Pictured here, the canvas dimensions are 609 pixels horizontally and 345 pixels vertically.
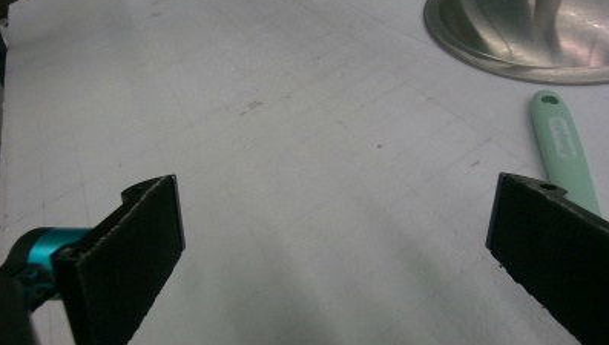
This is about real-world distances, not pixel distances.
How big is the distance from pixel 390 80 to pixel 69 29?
331 millimetres

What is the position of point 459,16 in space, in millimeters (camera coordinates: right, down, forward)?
(102, -103, 220)

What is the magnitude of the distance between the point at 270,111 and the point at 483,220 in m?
0.127

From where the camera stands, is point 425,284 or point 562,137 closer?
point 425,284

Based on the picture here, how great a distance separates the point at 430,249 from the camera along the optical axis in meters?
0.133

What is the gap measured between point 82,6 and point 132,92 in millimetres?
214

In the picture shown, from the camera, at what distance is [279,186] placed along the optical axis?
0.543 feet

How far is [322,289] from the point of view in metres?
0.131

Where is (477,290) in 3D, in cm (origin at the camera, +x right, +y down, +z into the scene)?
(6.3, 4.3, 12.0)

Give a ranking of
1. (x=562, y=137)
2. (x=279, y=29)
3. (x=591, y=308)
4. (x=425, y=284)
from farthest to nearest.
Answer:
(x=279, y=29) > (x=562, y=137) > (x=425, y=284) > (x=591, y=308)

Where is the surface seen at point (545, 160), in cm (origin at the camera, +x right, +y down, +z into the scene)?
(10.5, -0.5, 14.6)

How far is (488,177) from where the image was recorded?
0.148 m

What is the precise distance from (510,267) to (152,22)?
1.112 ft

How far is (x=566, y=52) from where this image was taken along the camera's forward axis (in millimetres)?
179

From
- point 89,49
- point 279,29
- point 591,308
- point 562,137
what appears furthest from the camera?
point 89,49

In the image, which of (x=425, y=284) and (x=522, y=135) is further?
(x=522, y=135)

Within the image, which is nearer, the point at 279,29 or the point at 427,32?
the point at 427,32

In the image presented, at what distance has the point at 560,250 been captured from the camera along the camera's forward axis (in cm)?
7.0

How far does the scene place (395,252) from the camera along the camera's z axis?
0.134 m

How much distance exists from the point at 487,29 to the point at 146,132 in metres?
0.221

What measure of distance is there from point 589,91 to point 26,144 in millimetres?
340

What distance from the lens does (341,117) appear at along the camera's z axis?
0.187m

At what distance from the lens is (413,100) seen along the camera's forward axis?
7.29 inches
